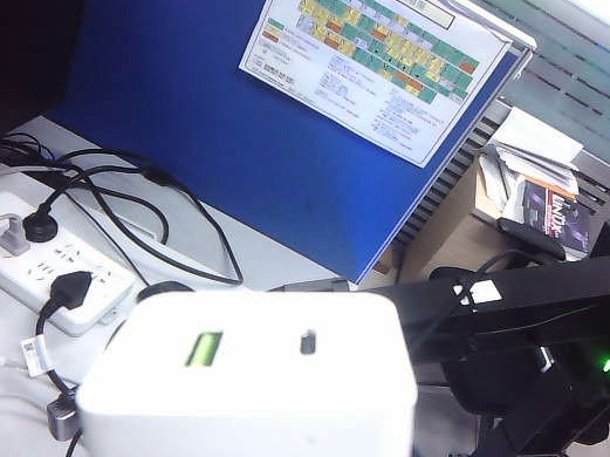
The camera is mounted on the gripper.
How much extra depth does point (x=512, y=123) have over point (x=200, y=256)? 107.7 centimeters, approximately.
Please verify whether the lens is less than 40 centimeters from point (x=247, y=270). no
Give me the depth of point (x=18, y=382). Point (x=18, y=382) sits about 49.9 centimeters away.
